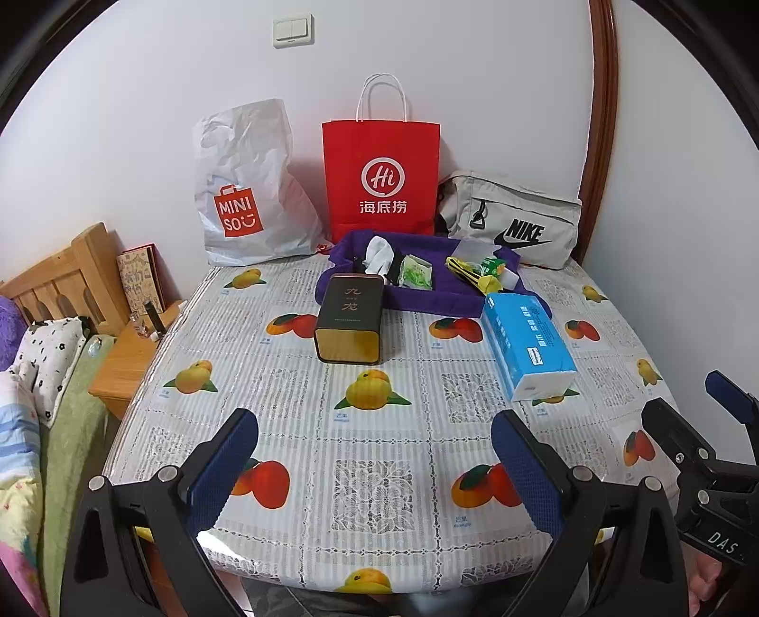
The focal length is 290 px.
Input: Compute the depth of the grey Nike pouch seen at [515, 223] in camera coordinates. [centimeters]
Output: 53.9 centimeters.
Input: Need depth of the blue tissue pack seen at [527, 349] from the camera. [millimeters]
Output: 319 millimeters.
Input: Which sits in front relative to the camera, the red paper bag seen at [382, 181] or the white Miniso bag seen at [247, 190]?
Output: The white Miniso bag.
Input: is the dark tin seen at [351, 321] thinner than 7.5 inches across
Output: Yes.
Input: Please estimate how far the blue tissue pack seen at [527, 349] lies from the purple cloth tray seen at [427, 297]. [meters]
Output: 0.175 meters.
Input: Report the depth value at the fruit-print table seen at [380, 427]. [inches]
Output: 12.2 inches.
